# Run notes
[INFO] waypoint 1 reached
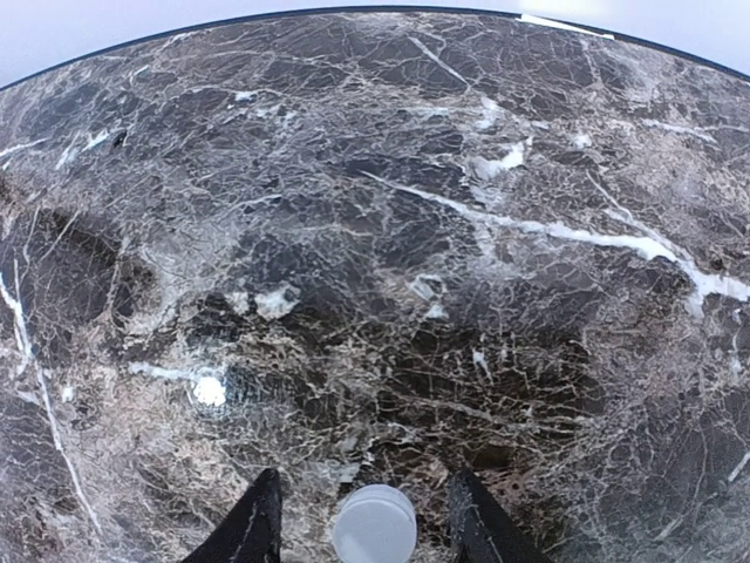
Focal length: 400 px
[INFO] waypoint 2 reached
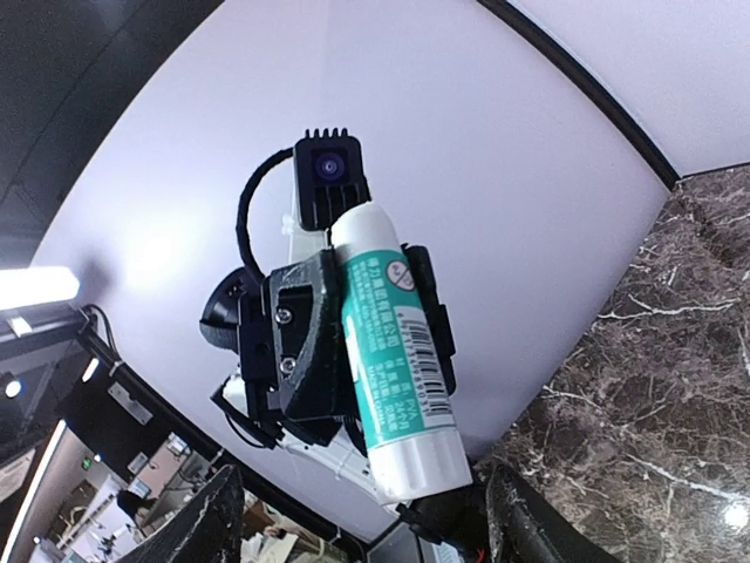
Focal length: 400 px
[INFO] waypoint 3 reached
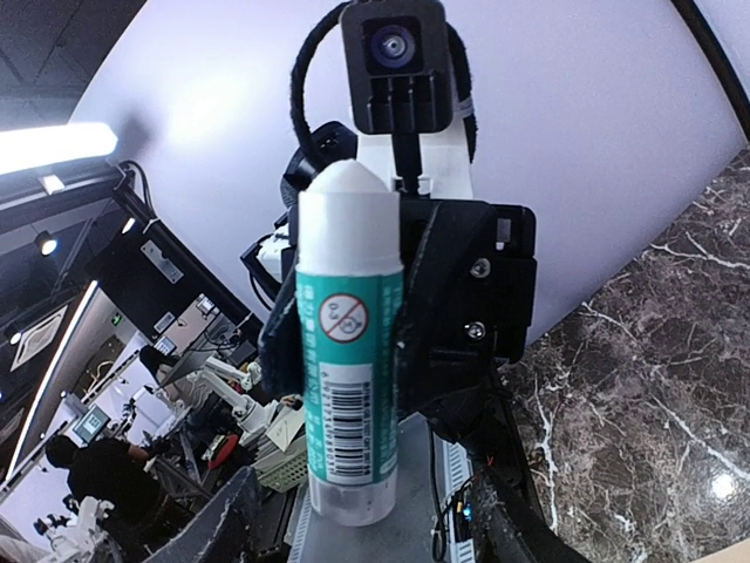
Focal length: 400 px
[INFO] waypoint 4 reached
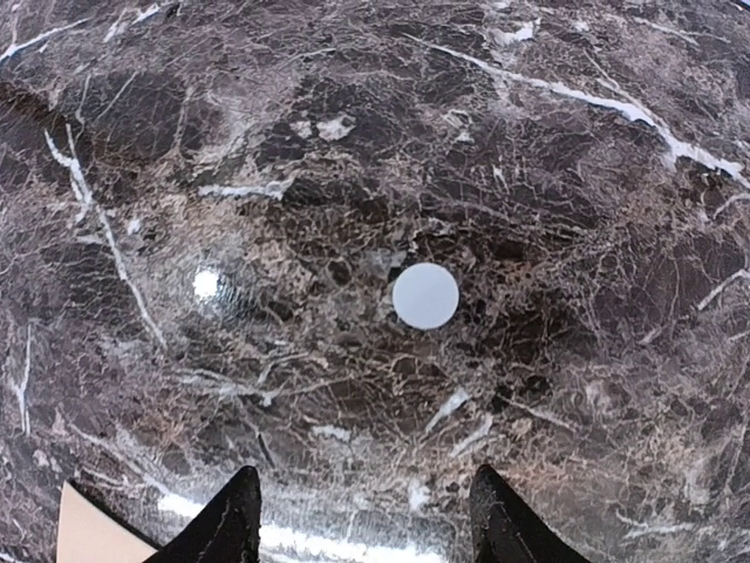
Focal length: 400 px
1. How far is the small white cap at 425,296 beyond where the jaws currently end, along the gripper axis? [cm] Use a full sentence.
The axial distance from the jaws to the small white cap at 425,296 is 6.2 centimeters.
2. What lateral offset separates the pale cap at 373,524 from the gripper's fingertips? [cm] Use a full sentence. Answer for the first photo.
The lateral move that lines the hand up with the pale cap at 373,524 is 0.2 centimeters to the right.
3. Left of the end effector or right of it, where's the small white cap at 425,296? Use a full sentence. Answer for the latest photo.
Relative to the gripper, the small white cap at 425,296 is on the right.
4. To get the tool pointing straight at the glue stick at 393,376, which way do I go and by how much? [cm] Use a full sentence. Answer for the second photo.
Centering the claw on the glue stick at 393,376 means moving it 0.6 centimeters to the right and 2.7 centimeters up.
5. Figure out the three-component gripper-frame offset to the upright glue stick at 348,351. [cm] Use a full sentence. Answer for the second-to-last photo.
The fingertips will meet the upright glue stick at 348,351 after a gripper-frame move of 0.3 centimeters to the left, 4.1 centimeters up and 0.3 centimeters forward.
